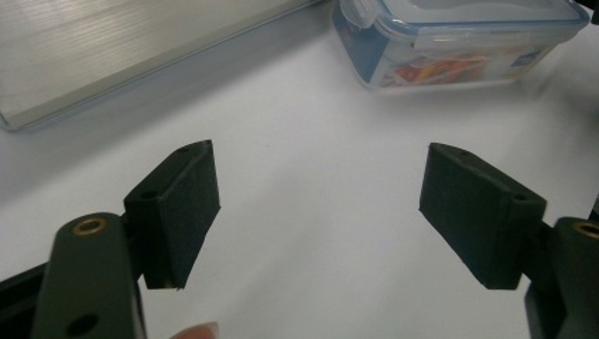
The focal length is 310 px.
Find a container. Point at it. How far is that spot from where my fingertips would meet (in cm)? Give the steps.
Where the fingertips would meet: pixel (313, 156), depth ≈ 10.8 cm
Container: pixel (451, 43), depth ≈ 22.5 cm
Ahead = object depth − fingertip depth = 22.5 − 10.8 = 11.7 cm
Right of the fingertips ≈ 10.7 cm
Down from the fingertips ≈ -8.9 cm
Total distance = √(ahead² + right² + down²) = √(11.7² + 10.7² + (-8.9)²) = 18.2 cm
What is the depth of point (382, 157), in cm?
23.3
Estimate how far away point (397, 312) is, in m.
0.174
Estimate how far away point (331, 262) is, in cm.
18.3
